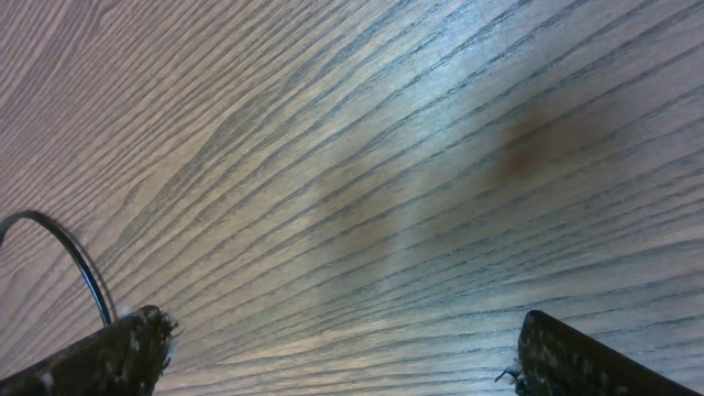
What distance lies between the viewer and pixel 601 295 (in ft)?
0.441

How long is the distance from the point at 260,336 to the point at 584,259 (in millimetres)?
167

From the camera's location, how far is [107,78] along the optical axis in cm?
19.9

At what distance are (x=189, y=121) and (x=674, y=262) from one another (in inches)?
8.48

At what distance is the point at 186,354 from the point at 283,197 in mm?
141

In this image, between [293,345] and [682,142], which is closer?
[682,142]

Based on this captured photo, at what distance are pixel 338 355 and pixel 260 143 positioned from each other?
0.117m

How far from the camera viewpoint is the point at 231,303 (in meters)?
0.207

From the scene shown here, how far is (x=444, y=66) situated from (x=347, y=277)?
0.341ft

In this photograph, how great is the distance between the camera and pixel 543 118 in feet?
0.417

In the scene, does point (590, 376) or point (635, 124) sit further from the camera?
point (635, 124)

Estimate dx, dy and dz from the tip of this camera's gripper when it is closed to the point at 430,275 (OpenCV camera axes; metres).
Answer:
(0.036, 0.000, 0.063)

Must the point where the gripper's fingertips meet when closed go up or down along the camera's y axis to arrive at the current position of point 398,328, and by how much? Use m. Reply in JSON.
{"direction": "down", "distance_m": 0.028}

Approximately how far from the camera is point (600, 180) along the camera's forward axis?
0.411 feet

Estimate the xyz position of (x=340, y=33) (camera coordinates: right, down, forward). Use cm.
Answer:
(-0.3, -6.7, 14.6)

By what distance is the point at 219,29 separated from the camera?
0.543 feet

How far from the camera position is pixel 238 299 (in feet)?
0.670

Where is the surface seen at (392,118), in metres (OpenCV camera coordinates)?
(0.018, -0.032, 0.147)

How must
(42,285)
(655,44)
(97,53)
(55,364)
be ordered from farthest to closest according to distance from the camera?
(42,285)
(97,53)
(655,44)
(55,364)

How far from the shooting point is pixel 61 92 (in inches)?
8.49

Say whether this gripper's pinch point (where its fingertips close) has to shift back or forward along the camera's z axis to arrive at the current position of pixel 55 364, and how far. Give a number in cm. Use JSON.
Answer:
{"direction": "back", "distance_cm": 3.1}

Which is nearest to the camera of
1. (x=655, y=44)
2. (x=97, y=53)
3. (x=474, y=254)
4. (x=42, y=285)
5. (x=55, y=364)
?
(x=55, y=364)

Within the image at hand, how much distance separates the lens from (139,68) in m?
0.189

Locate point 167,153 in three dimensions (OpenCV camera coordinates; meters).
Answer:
(-0.100, -0.024, 0.196)

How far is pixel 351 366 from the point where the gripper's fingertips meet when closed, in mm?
106

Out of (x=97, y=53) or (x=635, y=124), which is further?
(x=97, y=53)

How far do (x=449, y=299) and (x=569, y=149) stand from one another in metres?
0.078
